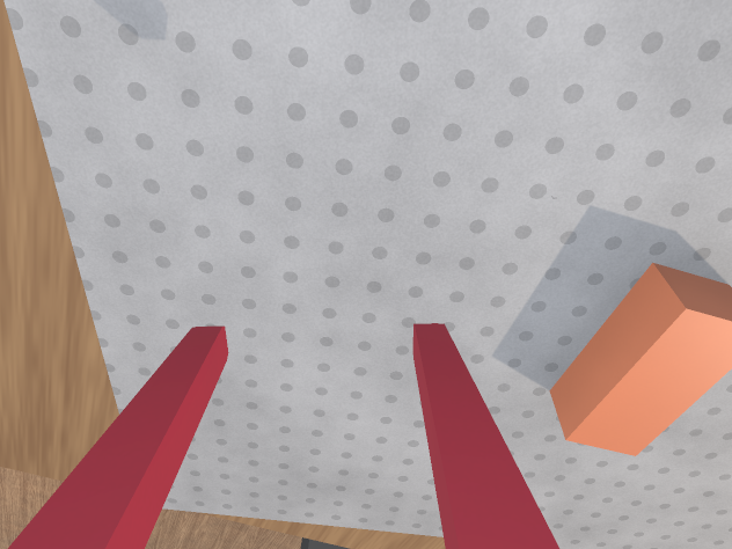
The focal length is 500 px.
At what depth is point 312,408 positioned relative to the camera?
0.211 m

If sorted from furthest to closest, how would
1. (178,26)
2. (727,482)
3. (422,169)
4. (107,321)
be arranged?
(727,482) > (107,321) > (422,169) > (178,26)

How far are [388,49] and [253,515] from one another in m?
0.244

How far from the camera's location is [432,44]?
0.122m

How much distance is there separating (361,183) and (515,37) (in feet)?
0.182

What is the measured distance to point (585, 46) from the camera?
12.1 centimetres

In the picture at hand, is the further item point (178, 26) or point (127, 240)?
point (127, 240)

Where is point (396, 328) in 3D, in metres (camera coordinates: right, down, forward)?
(0.011, 0.020, 0.181)

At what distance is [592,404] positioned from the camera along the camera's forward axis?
171 mm

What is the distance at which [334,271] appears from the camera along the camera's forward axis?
0.166 metres

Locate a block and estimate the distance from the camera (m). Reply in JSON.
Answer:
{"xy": [653, 359], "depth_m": 0.154}

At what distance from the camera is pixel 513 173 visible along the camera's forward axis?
142mm

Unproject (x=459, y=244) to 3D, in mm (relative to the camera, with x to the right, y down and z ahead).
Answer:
(30, -9, 158)

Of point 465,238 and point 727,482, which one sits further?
point 727,482

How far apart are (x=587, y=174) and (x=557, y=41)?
0.039 m

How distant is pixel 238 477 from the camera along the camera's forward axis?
0.807 ft

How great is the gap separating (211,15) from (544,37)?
0.269 ft

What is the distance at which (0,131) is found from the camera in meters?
0.141
